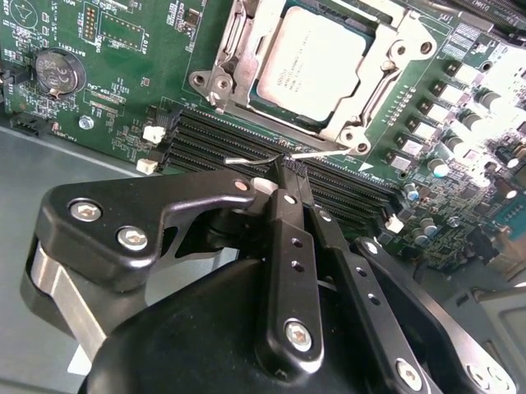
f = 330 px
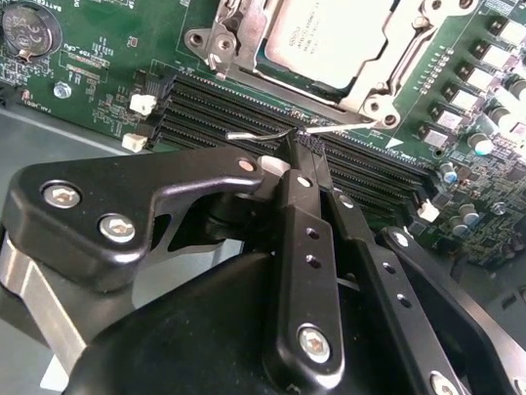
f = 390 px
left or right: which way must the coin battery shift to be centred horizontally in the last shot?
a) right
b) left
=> a) right
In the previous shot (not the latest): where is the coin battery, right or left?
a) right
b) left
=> b) left
